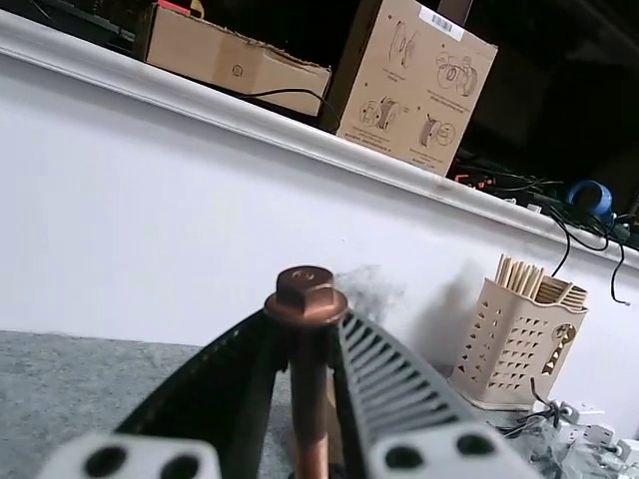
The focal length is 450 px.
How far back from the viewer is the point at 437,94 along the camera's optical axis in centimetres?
57.1

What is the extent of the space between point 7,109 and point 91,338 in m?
0.215

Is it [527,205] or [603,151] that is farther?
[603,151]

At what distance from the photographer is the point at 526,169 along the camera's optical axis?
85.7 cm

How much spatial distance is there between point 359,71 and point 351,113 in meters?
0.047

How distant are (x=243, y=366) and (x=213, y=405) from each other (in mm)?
12

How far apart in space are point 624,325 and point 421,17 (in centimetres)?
65.9

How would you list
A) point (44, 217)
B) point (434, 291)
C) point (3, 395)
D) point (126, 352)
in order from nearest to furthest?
point (3, 395), point (44, 217), point (126, 352), point (434, 291)

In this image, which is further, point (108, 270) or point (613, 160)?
point (613, 160)

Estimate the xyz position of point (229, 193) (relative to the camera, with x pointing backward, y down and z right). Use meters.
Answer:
(-0.463, -0.048, -0.093)

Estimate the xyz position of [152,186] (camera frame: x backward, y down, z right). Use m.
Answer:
(-0.429, -0.051, -0.158)

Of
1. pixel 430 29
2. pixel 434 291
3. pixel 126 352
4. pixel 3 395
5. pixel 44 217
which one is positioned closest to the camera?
pixel 3 395

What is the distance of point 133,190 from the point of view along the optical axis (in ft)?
1.386

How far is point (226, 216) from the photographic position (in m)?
0.469

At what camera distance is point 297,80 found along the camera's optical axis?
45.9 centimetres

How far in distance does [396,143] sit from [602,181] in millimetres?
591

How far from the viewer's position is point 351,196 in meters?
0.529

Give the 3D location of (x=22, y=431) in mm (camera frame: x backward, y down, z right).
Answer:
(-297, 127, -196)

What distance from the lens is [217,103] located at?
401 mm

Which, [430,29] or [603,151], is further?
[603,151]

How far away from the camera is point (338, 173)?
513 millimetres

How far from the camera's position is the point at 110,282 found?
0.436 m

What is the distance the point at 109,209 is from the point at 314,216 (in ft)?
0.693
